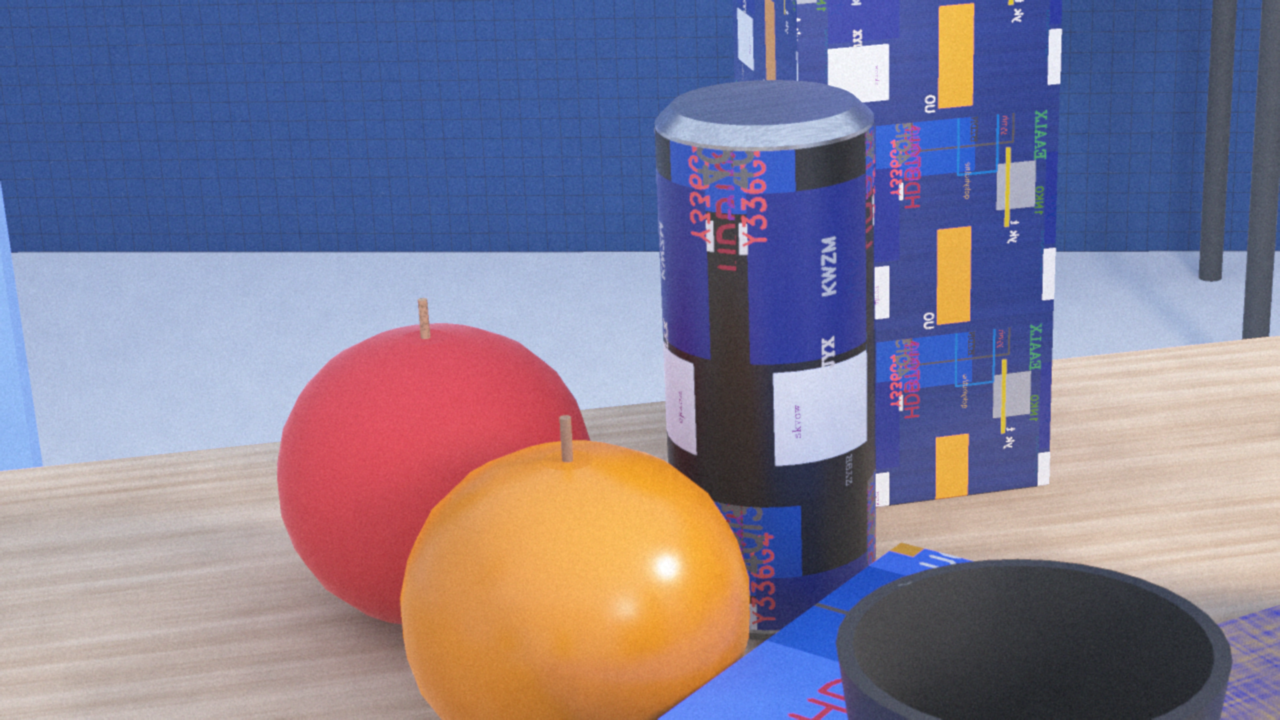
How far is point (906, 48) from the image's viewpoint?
22.74 inches

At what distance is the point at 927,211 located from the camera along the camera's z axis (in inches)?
23.41

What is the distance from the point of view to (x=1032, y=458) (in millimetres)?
628

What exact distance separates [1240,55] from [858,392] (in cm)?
227.8

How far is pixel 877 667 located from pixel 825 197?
0.146 m

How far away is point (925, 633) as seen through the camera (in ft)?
1.337

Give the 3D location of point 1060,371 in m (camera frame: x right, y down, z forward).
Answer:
(0.139, 0.004, 0.718)

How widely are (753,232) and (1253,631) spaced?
16.4cm

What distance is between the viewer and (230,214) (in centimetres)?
291.5

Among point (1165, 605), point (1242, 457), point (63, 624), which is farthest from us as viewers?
point (1242, 457)

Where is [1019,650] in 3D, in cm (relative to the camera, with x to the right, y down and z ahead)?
(7.2, 5.5, 41.3)

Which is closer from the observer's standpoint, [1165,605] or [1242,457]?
[1165,605]

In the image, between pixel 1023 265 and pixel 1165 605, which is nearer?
pixel 1165 605

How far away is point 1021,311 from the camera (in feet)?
2.005

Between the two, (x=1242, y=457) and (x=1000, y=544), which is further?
(x=1242, y=457)

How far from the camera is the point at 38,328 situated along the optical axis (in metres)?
2.674

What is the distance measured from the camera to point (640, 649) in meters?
0.456

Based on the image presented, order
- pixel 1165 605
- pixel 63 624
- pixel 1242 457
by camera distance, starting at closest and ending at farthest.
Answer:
pixel 1165 605, pixel 63 624, pixel 1242 457

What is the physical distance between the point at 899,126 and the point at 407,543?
17.5cm

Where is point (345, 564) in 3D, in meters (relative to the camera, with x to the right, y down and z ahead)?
(-0.072, 0.050, 0.535)

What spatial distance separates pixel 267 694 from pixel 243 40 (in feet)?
7.814

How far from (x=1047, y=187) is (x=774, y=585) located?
0.143 meters

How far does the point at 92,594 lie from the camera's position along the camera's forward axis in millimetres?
592
